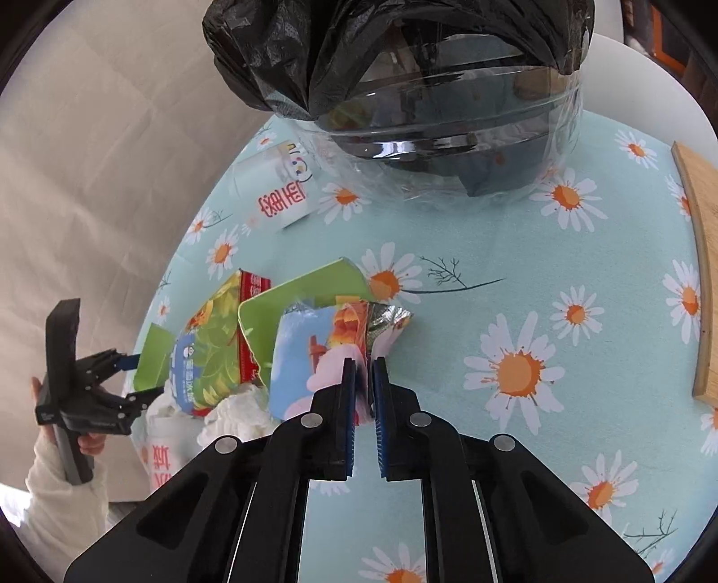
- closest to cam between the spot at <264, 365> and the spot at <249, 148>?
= spot at <264, 365>
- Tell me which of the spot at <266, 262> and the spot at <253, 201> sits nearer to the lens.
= spot at <253, 201>
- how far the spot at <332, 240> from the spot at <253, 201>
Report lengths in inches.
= 2.8
